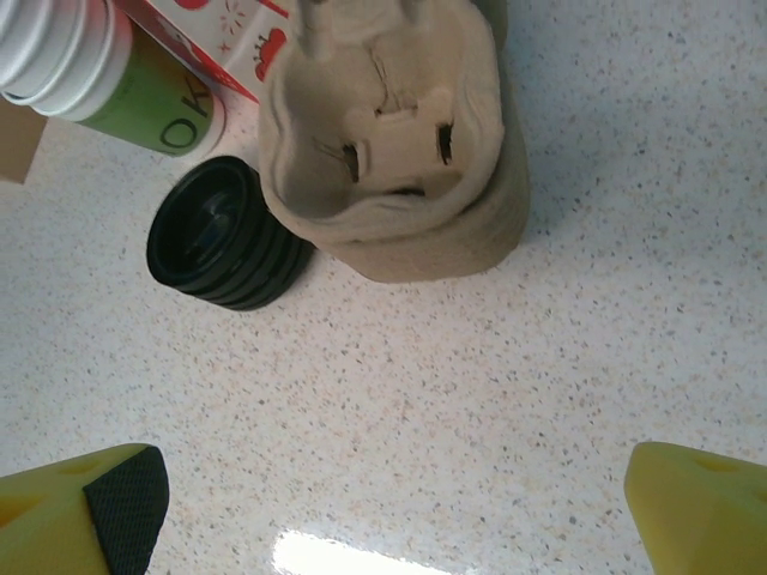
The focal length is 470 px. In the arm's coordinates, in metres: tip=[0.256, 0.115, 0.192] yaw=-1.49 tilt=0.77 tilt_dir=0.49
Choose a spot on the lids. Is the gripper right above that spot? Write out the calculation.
Lids: at (222, 252)
Where the gripper would land: (510, 426)
Error right in the image ≈ -0.143 m
Error up in the image ≈ 0.096 m
Image right, in the arm's axes = (cos(yaw), sin(yaw)) = (cos(-1.49), sin(-1.49)) = (0.081, -0.997)
Image up, in the arm's axes = (-sin(yaw), cos(yaw)) = (0.997, 0.081)
Move = error right × image right + error up × image up = -0.143 × (0.081, -0.997) + 0.096 × (0.997, 0.081) = (0.084, 0.150) m
New position = tip + move = (0.256, 0.115) + (0.084, 0.150) = (0.340, 0.265) m
Length of the move = √(0.084² + 0.150²) = 0.172 m
Lined up (within 0.02 m)? 0.172 ≥ 0.02, so no
